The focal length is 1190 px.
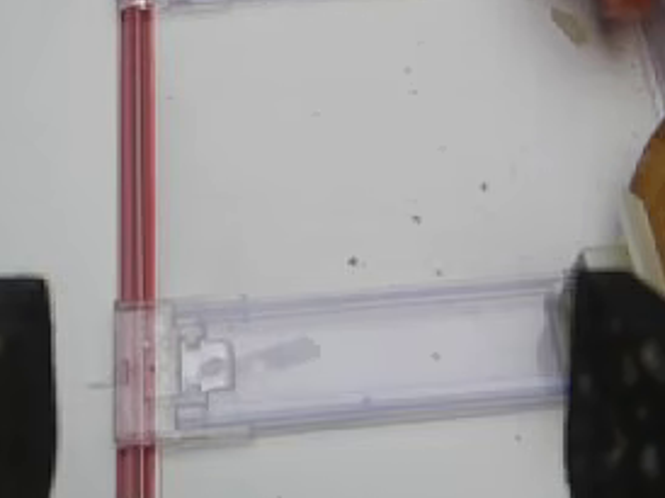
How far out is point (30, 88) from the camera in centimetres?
36.0

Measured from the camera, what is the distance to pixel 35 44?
366 mm

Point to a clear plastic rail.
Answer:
[348,355]

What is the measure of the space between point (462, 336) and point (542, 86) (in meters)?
0.08

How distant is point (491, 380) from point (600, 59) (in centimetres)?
10.9

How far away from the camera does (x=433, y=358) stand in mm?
331

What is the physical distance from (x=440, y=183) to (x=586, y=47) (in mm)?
67

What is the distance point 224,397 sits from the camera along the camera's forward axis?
327mm

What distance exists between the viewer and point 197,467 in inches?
12.67

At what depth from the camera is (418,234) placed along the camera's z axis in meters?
0.34

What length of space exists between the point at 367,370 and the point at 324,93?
0.09 metres

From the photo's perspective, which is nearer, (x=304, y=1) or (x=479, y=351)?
(x=479, y=351)

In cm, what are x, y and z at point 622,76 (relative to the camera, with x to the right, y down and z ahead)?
(8.9, -5.3, 36.5)

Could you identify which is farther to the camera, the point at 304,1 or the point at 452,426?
the point at 304,1

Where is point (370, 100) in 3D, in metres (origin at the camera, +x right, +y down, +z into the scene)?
(0.012, -0.045, 0.362)

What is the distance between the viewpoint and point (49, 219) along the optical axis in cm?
34.5

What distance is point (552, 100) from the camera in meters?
0.36
